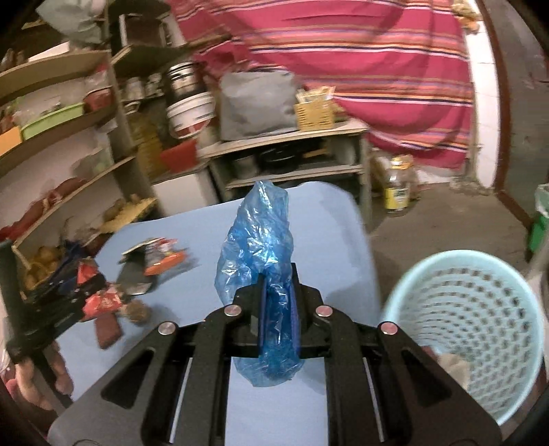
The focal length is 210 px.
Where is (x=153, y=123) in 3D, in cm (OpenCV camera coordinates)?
(-73.3, -57.5, 104.4)

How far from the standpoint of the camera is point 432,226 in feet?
3.100

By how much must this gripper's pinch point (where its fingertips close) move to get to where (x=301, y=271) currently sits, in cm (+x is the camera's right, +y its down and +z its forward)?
(3.9, 4.0, 17.0)

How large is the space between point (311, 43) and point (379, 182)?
0.916 meters

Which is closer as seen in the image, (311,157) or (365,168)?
(365,168)

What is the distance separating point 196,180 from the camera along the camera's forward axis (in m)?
0.959

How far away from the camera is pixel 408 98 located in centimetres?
93.8

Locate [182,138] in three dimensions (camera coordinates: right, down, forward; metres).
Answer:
(-0.536, -0.468, 1.104)

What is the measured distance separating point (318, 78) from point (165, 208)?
3.736ft

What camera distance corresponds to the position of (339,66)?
937mm

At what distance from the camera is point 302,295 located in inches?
3.44

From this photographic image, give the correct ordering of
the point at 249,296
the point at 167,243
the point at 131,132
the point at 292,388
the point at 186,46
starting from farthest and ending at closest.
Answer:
the point at 186,46
the point at 131,132
the point at 167,243
the point at 292,388
the point at 249,296

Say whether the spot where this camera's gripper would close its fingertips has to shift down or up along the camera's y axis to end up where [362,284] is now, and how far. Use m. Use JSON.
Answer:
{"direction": "down", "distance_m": 0.050}

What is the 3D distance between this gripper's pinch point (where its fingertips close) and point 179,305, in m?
0.241

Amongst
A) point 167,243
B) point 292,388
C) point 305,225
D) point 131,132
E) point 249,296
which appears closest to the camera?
point 249,296

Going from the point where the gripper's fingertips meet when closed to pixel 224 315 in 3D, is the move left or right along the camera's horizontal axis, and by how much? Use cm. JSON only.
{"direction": "left", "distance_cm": 2.0}

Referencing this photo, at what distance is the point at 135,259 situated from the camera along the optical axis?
34.3 centimetres

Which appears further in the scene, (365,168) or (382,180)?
(382,180)

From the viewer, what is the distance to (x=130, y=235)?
0.545 m

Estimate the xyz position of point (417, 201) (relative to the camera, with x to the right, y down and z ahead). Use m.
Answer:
(0.939, -0.110, 1.154)

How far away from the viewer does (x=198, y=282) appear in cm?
32.5

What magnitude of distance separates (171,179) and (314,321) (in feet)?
3.527

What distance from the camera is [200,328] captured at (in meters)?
0.064

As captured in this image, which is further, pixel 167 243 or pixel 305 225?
pixel 305 225

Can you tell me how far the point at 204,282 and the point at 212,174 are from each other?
2.709 feet

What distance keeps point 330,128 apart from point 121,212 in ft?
3.724

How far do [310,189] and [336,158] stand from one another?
1.888 ft
